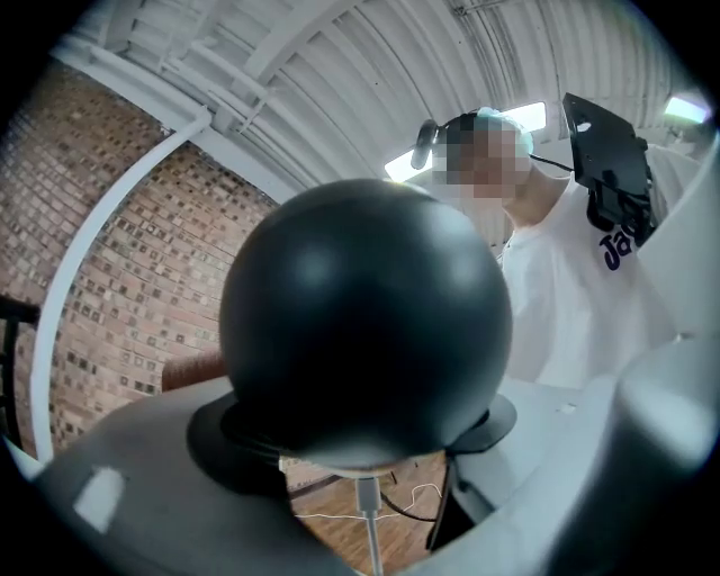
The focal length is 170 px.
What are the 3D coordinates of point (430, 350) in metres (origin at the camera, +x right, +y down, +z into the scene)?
(0.029, 0.028, 0.065)

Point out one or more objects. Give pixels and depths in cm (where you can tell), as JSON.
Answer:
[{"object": "thin cable", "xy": [369, 531]}, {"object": "dark ball", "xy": [366, 321], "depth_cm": 6.5}]

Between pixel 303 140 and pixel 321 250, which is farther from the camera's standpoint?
pixel 303 140

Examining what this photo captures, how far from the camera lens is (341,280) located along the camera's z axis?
0.065 m

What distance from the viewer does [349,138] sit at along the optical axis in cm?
128.7

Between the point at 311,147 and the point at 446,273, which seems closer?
the point at 446,273

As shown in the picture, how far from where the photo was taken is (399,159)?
954mm

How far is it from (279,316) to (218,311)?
3.628 ft

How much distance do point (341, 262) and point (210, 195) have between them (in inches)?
55.13

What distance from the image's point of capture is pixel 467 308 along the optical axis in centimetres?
6.7

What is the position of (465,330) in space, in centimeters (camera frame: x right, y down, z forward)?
(4.6, 2.0, 6.6)

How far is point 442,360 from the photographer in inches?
2.57

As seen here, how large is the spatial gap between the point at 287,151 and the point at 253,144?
47.4cm

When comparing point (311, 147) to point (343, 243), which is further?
point (311, 147)

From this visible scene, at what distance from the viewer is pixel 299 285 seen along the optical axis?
6.5 cm

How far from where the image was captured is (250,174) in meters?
1.112

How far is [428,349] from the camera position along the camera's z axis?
65 millimetres

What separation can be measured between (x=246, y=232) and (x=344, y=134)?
1208 millimetres
